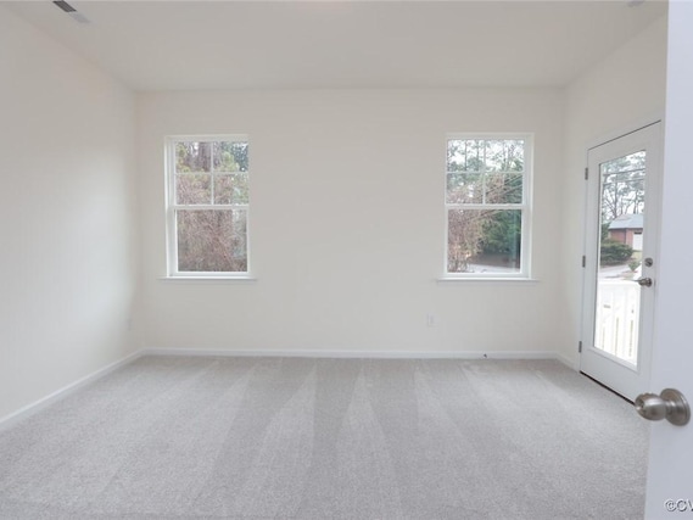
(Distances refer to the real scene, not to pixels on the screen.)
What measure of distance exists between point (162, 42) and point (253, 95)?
101 centimetres

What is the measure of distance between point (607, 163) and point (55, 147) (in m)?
4.33

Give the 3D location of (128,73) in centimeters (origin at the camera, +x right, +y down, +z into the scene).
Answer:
(-196, -168, 330)

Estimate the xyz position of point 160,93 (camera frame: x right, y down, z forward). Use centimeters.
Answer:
(-188, -169, 370)

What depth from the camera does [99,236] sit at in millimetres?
3226

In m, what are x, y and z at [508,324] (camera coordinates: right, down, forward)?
(1.64, 0.65, 3.67)

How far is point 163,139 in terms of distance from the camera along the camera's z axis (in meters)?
3.74

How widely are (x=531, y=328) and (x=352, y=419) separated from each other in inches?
87.6

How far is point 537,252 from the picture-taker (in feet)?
12.0

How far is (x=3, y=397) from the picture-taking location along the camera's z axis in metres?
2.37

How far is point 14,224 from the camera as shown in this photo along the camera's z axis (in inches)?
95.5

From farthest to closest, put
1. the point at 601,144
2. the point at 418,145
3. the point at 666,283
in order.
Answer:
the point at 418,145, the point at 601,144, the point at 666,283

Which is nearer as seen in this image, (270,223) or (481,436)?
(481,436)

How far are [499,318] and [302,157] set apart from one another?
2.57m

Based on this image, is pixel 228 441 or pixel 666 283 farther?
pixel 228 441

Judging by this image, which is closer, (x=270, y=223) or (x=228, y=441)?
(x=228, y=441)

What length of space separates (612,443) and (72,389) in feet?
12.6

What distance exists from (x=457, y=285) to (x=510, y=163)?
136 centimetres

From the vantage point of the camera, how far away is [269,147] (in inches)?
145

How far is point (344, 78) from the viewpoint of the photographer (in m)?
3.36

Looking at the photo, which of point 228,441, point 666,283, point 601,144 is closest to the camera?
point 666,283

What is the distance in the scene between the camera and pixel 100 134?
127 inches

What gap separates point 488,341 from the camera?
368cm
